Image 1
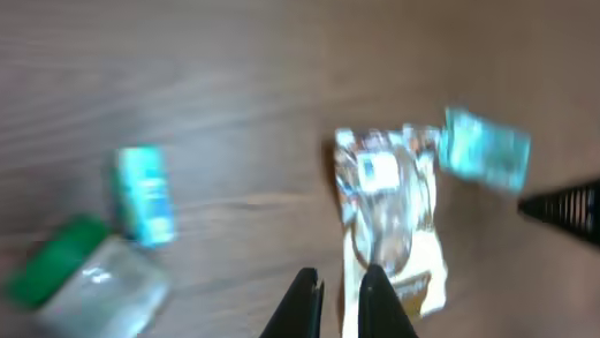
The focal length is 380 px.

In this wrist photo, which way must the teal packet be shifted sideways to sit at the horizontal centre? right
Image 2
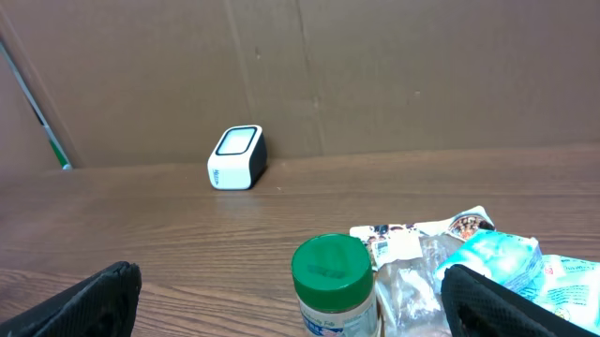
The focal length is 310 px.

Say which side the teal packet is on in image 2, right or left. right
